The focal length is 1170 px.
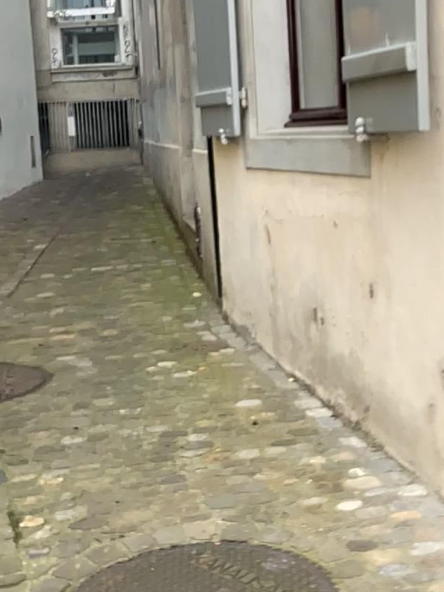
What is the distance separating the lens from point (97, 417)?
4.31 meters

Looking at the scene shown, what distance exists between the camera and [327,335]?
4.28m

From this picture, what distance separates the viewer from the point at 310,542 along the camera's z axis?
3.19 meters

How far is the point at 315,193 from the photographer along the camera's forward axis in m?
4.20

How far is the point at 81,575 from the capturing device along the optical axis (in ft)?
10.2

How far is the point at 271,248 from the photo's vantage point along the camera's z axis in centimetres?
485

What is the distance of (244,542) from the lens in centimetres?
322

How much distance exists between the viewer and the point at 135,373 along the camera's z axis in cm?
482
